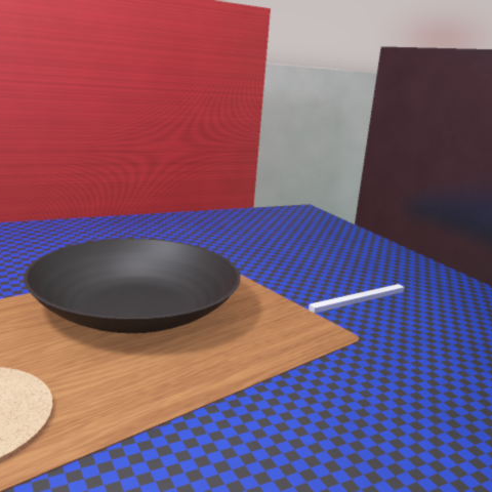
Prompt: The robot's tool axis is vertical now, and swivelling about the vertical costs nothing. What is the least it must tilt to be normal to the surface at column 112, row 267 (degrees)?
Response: 36°

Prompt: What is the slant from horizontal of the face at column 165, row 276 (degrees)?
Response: 30°

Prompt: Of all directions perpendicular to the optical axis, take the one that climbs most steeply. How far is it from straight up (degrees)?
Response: 19°

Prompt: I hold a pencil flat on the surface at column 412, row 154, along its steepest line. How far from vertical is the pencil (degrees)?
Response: 0°

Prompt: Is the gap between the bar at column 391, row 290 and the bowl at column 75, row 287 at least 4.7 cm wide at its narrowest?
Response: Yes

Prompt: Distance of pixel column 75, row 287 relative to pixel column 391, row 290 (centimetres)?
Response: 31.7 cm

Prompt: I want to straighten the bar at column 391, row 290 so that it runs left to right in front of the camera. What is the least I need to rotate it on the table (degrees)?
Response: 33°

